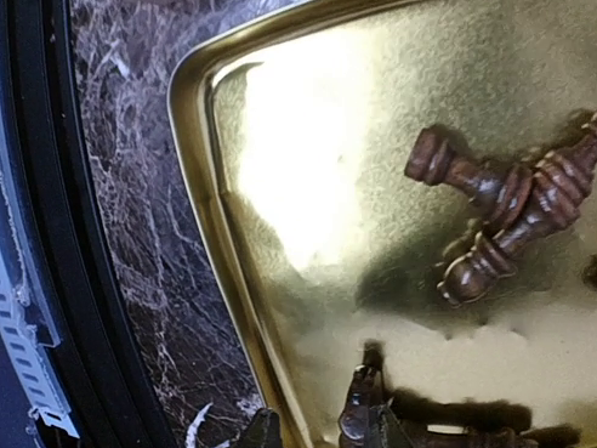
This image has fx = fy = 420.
the point at (208, 136) range from camera ... 13 cm
closest to lens, the point at (595, 373) or the point at (569, 217) ... the point at (569, 217)
range the point at (595, 373) to the point at (208, 136) ... 15 cm
the point at (198, 290) depth (from camera) ... 15 cm
the point at (166, 173) z distance from camera ... 14 cm
the point at (232, 209) camera range ... 13 cm
the point at (187, 329) camera distance ... 16 cm
